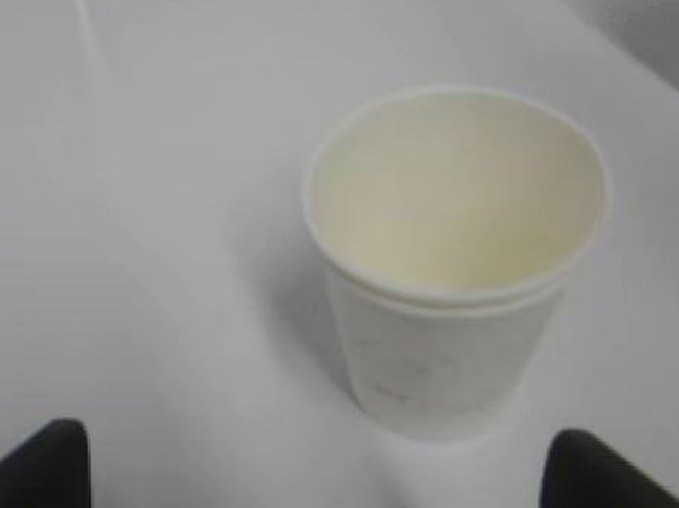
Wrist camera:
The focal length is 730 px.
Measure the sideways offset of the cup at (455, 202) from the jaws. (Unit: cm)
4.0 to the right
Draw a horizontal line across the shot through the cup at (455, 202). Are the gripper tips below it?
yes
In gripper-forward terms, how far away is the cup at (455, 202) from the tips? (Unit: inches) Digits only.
4.2
